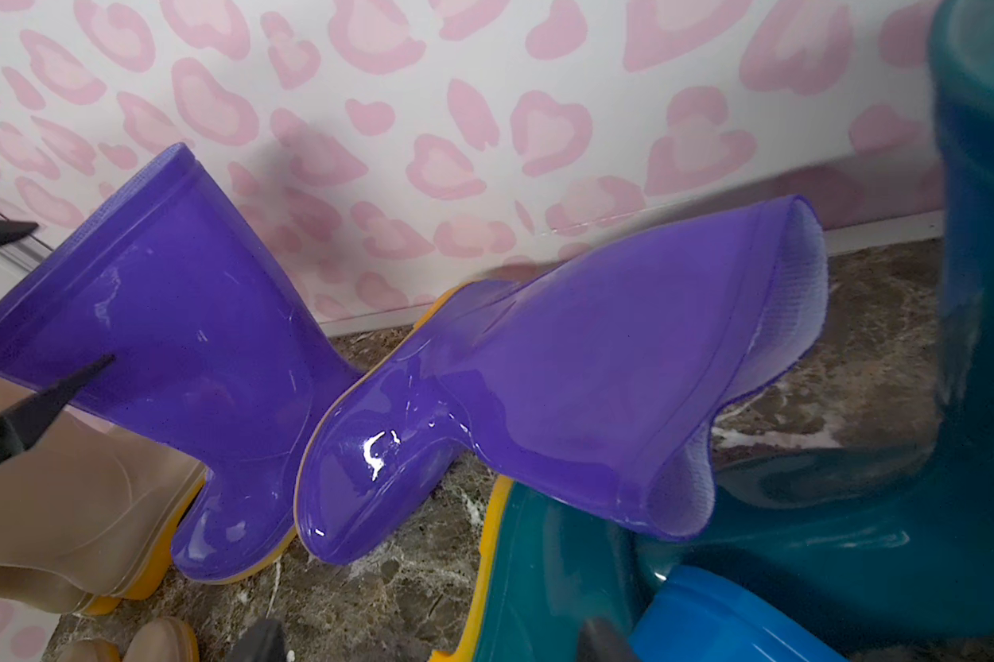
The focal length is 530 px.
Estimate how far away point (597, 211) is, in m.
0.419
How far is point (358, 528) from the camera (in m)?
0.381
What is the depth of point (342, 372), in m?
0.438
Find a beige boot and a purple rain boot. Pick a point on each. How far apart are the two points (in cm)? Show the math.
Beige boot: at (51, 531), depth ≈ 46.5 cm
Purple rain boot: at (576, 372), depth ≈ 25.9 cm
Offset across the image ≈ 42.3 cm
Depth offset = 46.5 - 25.9 = 20.6 cm
Straight-line distance = sqrt(offset across the image^2 + depth offset^2) = sqrt(42.3^2 + 20.6^2) = 47.0 cm
